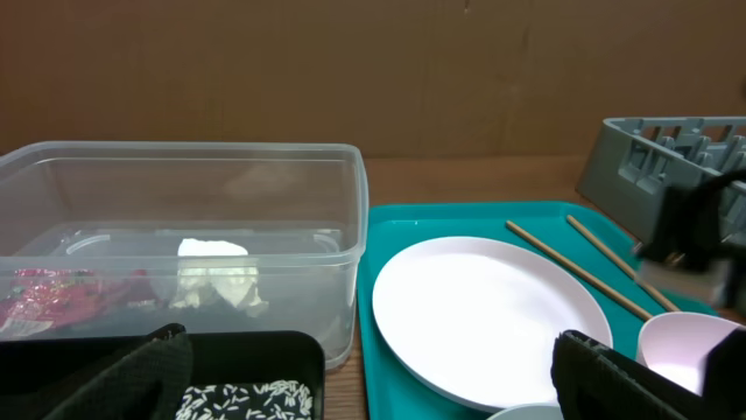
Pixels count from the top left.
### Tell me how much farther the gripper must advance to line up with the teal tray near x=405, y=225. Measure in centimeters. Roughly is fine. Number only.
32

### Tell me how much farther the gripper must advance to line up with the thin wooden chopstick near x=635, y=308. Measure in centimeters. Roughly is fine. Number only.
19

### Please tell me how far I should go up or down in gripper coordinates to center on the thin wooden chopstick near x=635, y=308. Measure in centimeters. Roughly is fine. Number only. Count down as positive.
15

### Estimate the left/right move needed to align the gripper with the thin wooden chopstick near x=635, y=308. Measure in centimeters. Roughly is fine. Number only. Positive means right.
23

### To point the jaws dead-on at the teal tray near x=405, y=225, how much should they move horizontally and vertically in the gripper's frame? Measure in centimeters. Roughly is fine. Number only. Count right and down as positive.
[4, 14]

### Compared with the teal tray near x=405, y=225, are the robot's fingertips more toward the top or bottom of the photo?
bottom

